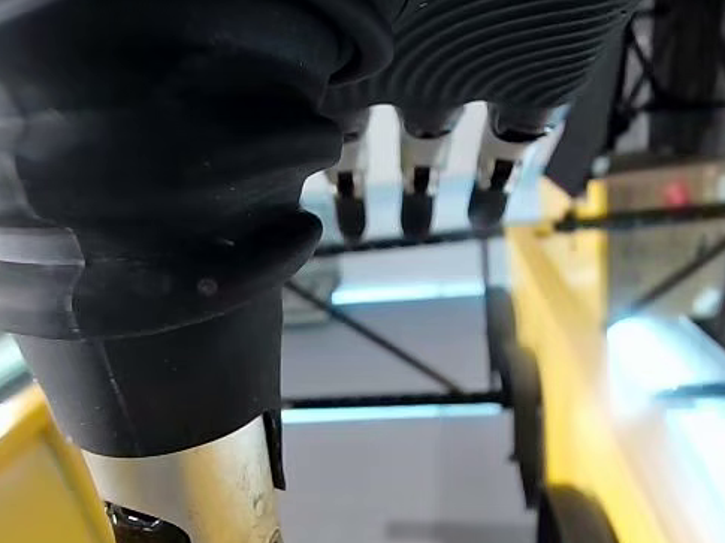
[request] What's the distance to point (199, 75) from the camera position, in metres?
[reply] 0.052 m.
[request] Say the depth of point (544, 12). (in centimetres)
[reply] 7.9 cm.
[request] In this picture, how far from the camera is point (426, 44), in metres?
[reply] 0.082 m.
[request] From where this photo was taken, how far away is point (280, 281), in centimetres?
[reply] 7.2 cm.
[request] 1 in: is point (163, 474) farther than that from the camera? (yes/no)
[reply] Yes.
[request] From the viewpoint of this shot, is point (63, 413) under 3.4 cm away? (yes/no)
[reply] No.
